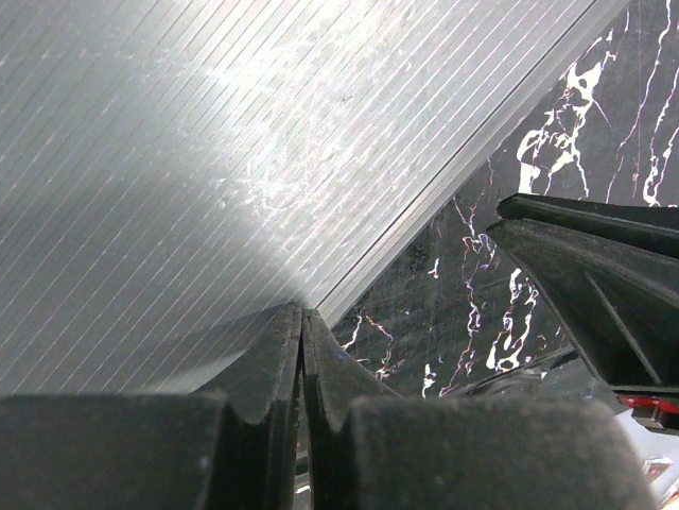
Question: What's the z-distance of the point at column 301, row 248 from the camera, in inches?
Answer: 5.4 in.

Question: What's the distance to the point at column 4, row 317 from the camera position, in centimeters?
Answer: 10.6 cm.

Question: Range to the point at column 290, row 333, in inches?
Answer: 4.4 in.

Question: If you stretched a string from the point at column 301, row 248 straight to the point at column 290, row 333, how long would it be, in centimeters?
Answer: 3.2 cm.

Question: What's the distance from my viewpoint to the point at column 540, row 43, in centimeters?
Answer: 14.2 cm.

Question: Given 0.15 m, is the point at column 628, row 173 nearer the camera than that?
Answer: No.

